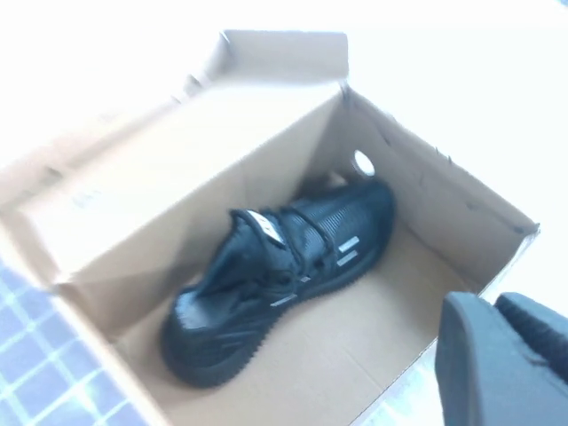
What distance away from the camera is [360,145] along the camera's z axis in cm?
52.0

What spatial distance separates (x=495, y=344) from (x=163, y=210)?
36.2 centimetres

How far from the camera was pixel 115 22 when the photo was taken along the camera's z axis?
0.51m

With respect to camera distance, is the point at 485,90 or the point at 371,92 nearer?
the point at 371,92

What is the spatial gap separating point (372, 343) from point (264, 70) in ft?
0.99

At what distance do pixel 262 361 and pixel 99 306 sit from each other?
151mm

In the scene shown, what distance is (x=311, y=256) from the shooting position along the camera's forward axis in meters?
0.47

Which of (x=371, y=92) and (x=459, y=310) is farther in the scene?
(x=371, y=92)

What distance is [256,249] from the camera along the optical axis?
1.428 feet

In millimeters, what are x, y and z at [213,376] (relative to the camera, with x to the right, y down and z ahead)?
(-58, 130, 462)

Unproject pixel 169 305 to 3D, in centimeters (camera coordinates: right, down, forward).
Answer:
(-10.8, 7.8, 51.9)

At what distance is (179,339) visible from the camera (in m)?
0.43

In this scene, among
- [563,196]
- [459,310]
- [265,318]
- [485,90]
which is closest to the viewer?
[459,310]

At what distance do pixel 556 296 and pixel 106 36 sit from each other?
1.635ft

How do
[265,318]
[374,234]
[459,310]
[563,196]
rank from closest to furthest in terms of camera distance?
[459,310]
[265,318]
[374,234]
[563,196]

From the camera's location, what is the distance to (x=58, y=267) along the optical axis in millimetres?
404

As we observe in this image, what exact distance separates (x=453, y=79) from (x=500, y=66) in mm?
67

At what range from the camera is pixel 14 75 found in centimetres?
47.3

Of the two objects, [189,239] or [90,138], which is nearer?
[189,239]

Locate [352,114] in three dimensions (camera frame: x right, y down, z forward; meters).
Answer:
(0.067, -0.103, 0.500)

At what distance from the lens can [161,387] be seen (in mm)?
482

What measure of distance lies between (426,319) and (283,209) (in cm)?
17.0

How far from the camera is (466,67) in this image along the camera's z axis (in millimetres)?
681
